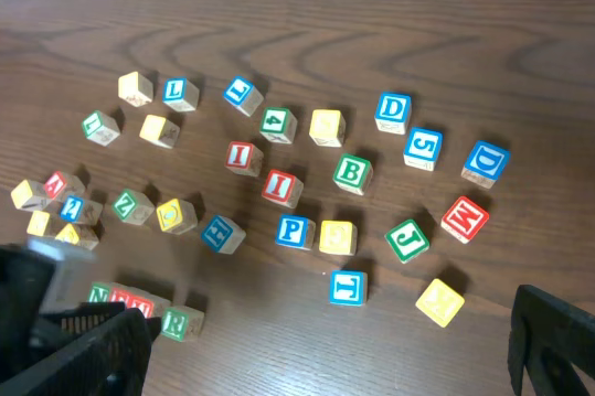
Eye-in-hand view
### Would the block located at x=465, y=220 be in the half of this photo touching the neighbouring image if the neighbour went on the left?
no

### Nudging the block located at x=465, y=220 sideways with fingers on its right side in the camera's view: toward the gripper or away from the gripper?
toward the gripper

